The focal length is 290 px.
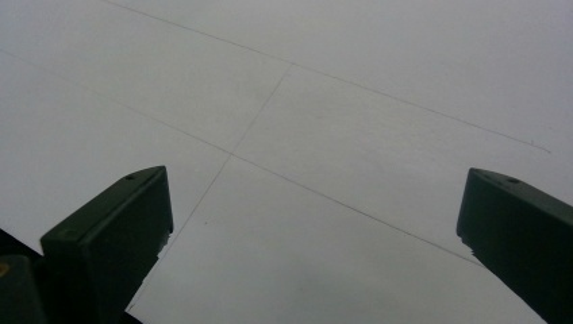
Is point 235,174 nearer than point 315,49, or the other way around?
point 235,174

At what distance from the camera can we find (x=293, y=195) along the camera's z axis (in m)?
0.186

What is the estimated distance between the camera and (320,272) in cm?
16.5

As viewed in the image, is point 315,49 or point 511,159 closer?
point 511,159

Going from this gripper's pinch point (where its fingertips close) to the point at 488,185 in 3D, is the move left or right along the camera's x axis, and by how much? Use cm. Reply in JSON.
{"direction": "right", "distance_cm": 4.6}

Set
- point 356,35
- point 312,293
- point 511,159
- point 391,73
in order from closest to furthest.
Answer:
point 312,293 < point 511,159 < point 391,73 < point 356,35

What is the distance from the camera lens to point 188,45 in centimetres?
25.2

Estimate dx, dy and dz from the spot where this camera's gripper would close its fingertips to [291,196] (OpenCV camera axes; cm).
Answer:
(-0.5, 1.5, 7.4)

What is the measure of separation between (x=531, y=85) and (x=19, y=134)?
15.07 inches

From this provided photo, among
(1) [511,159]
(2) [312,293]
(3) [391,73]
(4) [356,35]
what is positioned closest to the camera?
(2) [312,293]

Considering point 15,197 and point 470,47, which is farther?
point 470,47

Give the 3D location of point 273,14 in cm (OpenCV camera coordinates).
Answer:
(-1.1, -13.4, 26.6)

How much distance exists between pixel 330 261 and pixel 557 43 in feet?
0.832

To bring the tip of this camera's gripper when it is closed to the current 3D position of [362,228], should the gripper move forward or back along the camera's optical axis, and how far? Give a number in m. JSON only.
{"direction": "forward", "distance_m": 0.062}

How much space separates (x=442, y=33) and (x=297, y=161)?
172mm

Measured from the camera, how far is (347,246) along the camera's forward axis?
0.559 ft

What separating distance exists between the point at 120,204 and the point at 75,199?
0.525 feet

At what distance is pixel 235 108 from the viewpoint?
21.9 centimetres

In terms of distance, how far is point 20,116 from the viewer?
224 millimetres

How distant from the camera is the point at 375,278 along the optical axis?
162 millimetres

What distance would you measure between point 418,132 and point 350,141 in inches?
1.86

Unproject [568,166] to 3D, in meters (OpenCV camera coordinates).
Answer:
(0.180, 0.003, 0.186)

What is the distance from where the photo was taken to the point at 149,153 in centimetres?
20.5

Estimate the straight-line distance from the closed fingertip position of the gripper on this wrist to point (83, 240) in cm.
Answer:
7.4

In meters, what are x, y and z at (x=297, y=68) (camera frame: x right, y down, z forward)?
(0.010, -0.075, 0.235)

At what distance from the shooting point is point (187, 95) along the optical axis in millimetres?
227

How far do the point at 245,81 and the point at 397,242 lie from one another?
0.520 ft
